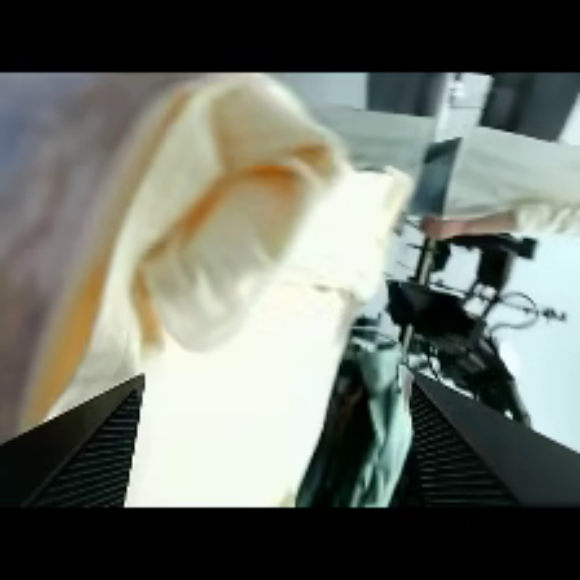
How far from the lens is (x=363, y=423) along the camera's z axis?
3.282ft

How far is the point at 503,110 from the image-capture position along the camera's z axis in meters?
2.988

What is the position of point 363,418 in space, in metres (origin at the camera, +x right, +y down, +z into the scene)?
(0.150, 0.190, 0.999)

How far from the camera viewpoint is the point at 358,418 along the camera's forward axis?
3.291ft

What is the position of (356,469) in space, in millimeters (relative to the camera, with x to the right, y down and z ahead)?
(141, 279, 1020)

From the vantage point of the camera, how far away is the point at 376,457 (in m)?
1.010

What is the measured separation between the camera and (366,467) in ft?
3.309

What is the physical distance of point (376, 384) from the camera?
0.995 m

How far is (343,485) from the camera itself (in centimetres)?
103.5

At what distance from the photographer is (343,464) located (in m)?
1.028

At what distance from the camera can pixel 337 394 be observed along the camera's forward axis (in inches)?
39.64

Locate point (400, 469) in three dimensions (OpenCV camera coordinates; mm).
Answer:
(231, 302, 1105)
